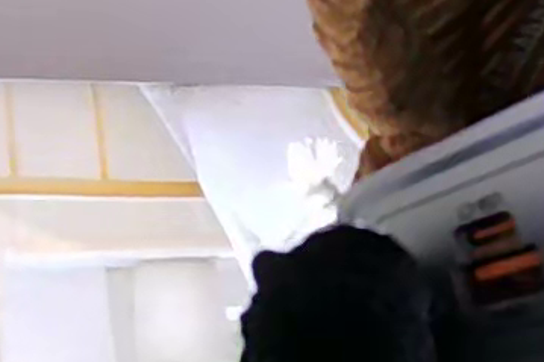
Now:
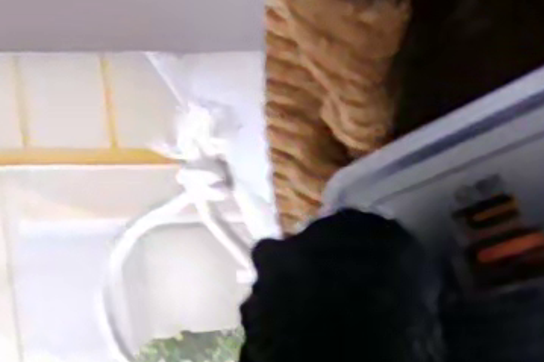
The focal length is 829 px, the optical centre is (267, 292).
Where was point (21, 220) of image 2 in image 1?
[7, 251]
